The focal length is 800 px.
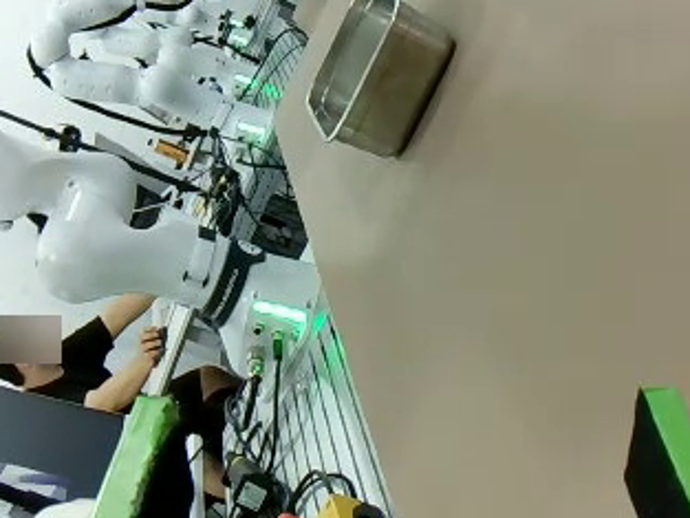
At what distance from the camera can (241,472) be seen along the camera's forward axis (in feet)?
3.599

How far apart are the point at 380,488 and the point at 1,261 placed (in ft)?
16.153

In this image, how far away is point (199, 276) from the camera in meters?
1.090

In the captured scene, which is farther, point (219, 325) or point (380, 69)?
point (219, 325)

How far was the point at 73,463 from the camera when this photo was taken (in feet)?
4.296

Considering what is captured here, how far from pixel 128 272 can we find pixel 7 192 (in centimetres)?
19.7

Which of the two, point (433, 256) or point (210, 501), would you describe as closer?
point (433, 256)

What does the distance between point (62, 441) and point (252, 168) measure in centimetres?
110.9

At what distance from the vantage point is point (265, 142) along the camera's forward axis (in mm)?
2242

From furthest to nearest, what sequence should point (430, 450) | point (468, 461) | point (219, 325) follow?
point (219, 325)
point (430, 450)
point (468, 461)

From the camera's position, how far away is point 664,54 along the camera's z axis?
33.5 centimetres

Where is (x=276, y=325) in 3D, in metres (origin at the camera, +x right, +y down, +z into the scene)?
(-0.096, 0.093, 1.117)

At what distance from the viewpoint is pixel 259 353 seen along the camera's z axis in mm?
1132

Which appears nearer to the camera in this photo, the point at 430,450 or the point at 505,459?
the point at 505,459

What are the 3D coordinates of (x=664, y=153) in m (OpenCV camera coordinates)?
(0.133, -0.043, 0.313)

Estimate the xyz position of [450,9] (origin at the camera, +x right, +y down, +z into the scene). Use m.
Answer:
(0.086, -0.207, 0.638)

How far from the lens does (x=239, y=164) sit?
232.9 cm

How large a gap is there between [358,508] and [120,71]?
1693mm

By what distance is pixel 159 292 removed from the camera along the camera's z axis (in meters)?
1.097

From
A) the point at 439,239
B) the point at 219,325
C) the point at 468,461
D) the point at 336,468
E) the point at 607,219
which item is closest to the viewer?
the point at 607,219

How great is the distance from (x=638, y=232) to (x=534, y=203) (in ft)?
0.305

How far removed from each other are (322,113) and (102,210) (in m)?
0.461

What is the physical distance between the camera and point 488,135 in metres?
0.482
